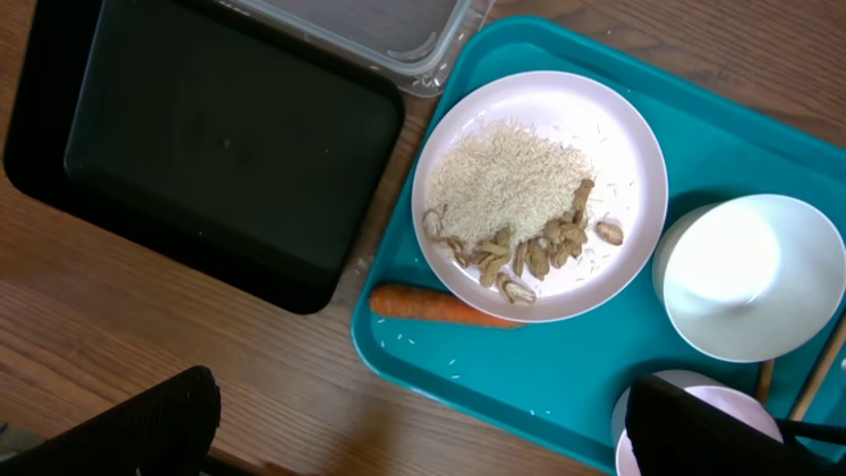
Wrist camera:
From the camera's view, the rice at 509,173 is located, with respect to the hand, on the right.
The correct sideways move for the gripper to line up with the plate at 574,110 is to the right.
